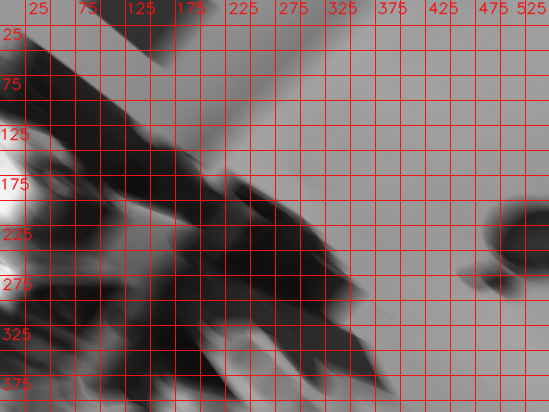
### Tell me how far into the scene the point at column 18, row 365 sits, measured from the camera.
13.0 cm

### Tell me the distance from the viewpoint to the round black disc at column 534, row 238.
33.6 cm

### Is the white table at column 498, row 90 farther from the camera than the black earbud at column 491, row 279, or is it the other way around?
The white table

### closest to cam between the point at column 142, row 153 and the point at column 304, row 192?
The point at column 142, row 153

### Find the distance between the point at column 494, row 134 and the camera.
42.2 cm

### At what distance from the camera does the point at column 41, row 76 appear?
18.9 cm

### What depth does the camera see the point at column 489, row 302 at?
35.2 cm

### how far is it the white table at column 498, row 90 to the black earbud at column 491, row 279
17.8 cm

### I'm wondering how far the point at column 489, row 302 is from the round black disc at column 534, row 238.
5.2 cm

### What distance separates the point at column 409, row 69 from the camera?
53.3 cm

